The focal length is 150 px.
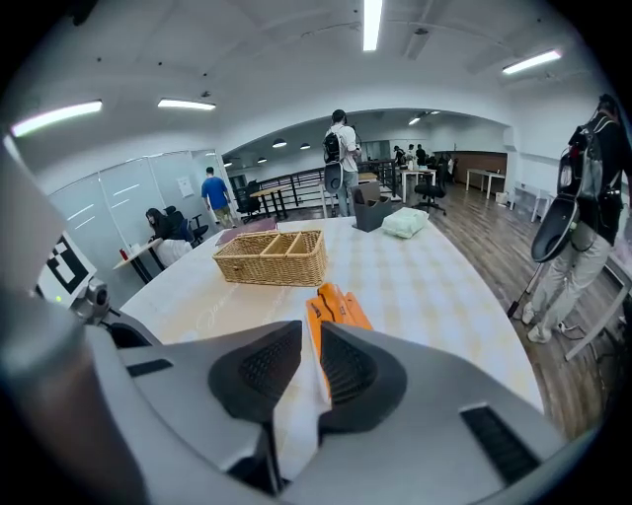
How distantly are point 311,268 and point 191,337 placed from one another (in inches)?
12.42

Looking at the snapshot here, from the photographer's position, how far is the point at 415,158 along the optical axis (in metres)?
2.674

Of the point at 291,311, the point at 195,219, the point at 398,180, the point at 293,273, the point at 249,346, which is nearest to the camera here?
the point at 249,346

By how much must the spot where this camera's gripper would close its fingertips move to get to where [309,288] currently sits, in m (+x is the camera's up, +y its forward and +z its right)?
(-0.036, 0.232, -0.006)

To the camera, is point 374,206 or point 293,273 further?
point 374,206

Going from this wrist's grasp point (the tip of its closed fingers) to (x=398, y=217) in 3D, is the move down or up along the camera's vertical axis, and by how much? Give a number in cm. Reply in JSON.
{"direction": "up", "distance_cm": 16.5}

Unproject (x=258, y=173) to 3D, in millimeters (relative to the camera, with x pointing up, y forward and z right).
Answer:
(2628, 4582, -1934)

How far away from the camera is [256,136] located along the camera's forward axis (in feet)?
9.637

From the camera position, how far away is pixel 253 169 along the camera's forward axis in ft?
14.936

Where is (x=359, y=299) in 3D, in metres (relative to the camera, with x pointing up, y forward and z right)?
(-0.099, 0.284, 0.090)

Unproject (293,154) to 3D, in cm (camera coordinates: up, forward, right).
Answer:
(297.7, 414.9, -65.9)

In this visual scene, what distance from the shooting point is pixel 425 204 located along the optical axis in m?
2.527

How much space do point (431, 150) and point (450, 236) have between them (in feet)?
13.577

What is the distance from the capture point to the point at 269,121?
270.8 cm

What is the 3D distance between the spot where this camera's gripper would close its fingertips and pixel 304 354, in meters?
0.149

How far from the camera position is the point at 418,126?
3.370 meters

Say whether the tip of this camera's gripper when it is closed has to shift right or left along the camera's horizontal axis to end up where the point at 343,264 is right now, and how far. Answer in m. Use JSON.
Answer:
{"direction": "right", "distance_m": 0.082}

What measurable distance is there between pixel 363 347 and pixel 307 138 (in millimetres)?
5010

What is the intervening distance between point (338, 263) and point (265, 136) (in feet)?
12.995

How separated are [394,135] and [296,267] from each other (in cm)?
560.6

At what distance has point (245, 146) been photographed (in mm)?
3229

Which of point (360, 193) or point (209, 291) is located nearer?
point (209, 291)

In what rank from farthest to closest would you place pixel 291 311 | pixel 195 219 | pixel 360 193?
pixel 195 219 > pixel 360 193 > pixel 291 311

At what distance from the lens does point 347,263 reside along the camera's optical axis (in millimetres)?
393

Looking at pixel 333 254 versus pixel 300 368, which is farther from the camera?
pixel 333 254

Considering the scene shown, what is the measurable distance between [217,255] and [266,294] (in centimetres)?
18.3

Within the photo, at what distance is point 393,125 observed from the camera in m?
3.550
